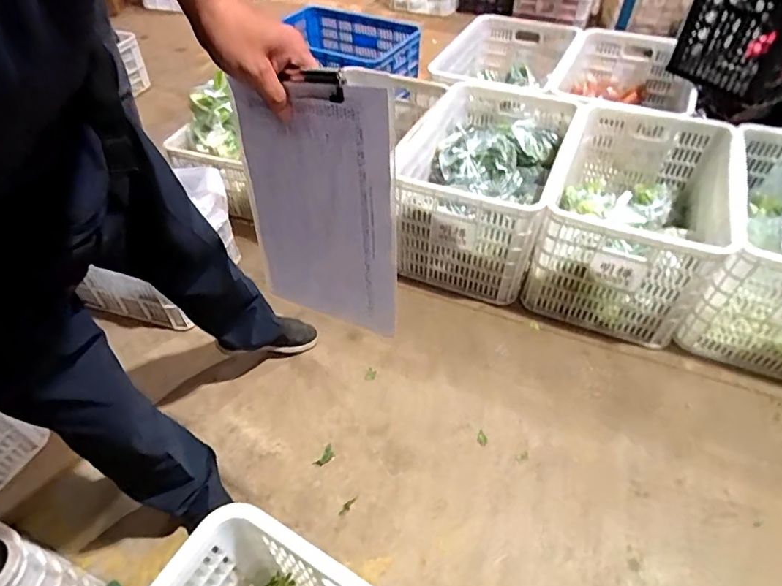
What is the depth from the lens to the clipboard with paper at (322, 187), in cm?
57.6
